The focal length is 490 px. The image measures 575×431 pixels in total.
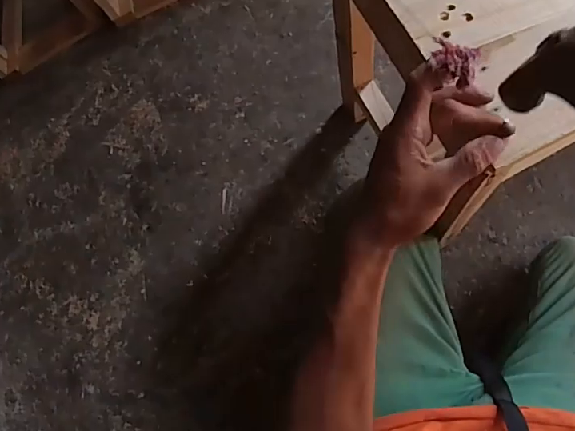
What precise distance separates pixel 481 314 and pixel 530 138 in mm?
474

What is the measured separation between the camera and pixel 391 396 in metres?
0.480

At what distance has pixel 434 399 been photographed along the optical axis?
19.16 inches

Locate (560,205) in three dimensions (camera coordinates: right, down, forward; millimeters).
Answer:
(471, -21, 762)

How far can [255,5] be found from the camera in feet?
3.209

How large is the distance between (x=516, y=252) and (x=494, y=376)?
1.012 feet

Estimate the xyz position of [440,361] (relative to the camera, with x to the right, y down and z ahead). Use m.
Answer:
(0.166, 0.162, 0.509)

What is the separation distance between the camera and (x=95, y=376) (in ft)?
2.758

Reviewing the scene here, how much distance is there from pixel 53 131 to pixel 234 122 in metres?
0.435

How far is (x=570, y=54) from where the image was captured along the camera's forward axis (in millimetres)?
223

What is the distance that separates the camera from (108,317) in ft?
2.835

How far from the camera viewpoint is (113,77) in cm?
99.9

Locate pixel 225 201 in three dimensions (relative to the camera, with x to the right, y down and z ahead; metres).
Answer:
(-0.110, -0.024, 0.871)

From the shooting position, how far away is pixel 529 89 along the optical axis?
273 millimetres

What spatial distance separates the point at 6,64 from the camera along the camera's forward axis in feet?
3.442
